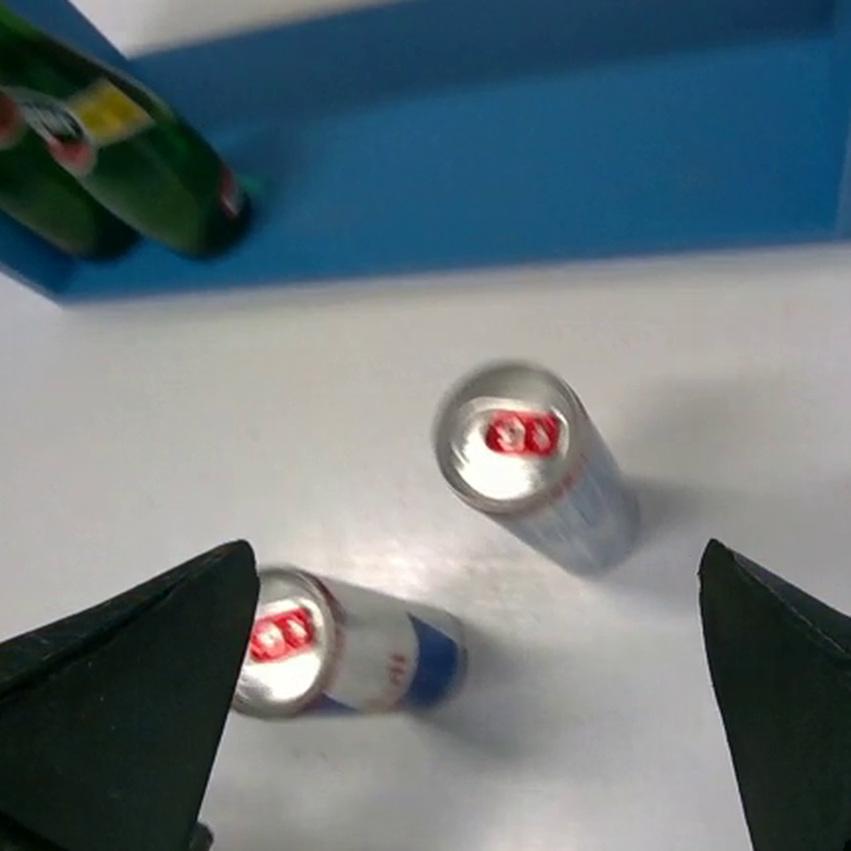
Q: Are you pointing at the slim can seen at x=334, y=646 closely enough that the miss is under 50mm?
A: No.
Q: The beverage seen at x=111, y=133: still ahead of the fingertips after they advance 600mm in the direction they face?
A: No.
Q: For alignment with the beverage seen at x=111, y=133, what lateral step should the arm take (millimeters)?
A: Left by 195mm.
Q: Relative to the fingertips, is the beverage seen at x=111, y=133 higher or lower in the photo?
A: Higher.
